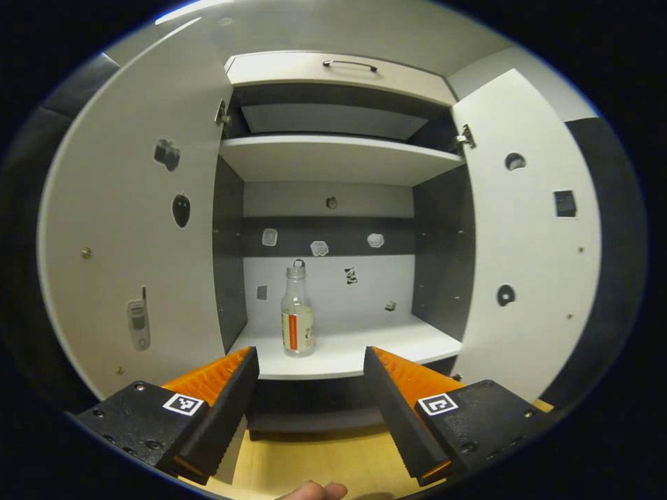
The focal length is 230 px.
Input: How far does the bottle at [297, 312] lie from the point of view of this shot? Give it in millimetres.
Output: The camera is 372 mm from the bottle at [297, 312].
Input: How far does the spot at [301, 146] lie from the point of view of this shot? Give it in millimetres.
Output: The camera is 347 mm from the spot at [301, 146].
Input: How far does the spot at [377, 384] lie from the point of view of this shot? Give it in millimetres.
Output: The camera is 109 mm from the spot at [377, 384].
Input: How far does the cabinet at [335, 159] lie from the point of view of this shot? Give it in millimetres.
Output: The camera is 410 mm from the cabinet at [335, 159].
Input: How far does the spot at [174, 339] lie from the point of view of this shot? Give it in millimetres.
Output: The camera is 164 mm from the spot at [174, 339].
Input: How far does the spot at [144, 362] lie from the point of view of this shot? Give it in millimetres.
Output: The camera is 105 mm from the spot at [144, 362].
